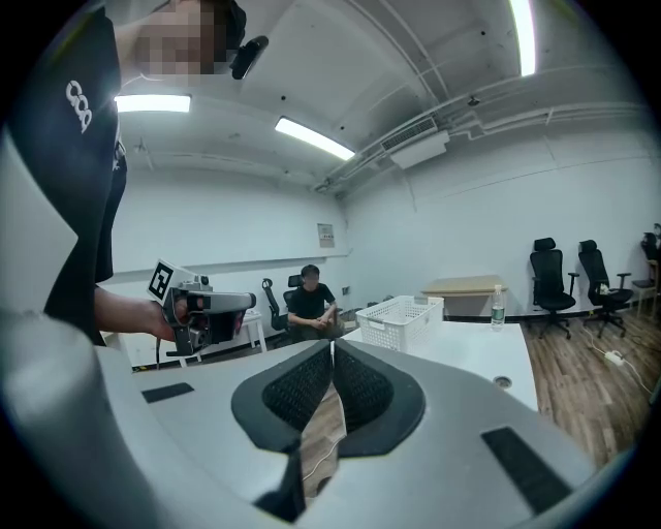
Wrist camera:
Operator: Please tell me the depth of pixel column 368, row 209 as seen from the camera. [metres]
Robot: 3.50 meters.
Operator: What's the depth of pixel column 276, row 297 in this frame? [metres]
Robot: 2.80 meters.
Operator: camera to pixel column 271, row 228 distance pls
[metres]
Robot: 2.81 meters.
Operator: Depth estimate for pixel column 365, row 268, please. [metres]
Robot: 3.68 meters.
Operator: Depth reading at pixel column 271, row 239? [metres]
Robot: 2.80 meters.
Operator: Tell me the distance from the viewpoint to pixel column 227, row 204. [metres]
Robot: 2.33 meters.
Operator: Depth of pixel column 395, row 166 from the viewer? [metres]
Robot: 2.78 meters.
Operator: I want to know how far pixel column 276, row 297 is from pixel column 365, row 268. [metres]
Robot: 2.10 meters.
